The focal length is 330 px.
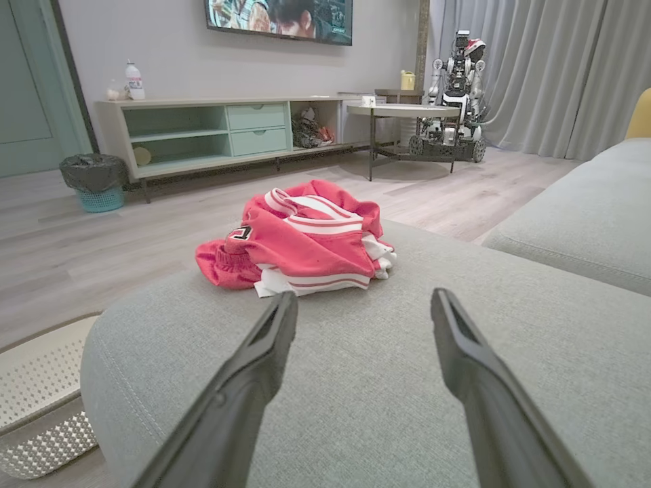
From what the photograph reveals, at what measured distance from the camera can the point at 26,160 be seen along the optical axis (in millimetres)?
2297

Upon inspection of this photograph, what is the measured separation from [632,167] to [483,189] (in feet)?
3.63

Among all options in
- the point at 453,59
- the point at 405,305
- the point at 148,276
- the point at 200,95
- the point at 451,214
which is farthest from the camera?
the point at 453,59

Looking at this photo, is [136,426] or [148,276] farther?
[148,276]

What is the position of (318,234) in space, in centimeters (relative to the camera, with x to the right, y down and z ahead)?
(-0.7, -0.9, 36.7)

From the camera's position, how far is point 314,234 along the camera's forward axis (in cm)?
36.8

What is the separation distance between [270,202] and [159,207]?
1679mm

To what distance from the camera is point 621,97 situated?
2.73 meters

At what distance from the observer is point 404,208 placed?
180.4cm

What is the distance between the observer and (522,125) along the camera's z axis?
339.5 centimetres

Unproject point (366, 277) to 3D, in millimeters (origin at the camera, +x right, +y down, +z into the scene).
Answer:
(44, 36, 357)

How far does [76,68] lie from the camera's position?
186.9cm

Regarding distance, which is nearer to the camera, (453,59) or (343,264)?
(343,264)

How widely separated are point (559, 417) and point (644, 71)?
378.5 cm

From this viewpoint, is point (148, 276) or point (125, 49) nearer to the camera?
point (148, 276)

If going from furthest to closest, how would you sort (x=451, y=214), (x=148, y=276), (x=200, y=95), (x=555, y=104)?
1. (x=555, y=104)
2. (x=200, y=95)
3. (x=451, y=214)
4. (x=148, y=276)

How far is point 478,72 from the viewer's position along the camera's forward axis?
2.75 metres

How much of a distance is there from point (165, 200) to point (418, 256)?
6.191 ft

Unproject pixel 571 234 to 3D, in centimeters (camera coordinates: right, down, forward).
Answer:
(45.1, -2.0, 57.4)

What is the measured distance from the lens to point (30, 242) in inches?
59.93

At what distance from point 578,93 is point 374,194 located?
97.89 inches

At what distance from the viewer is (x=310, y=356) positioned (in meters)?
0.29

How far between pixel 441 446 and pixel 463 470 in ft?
0.06
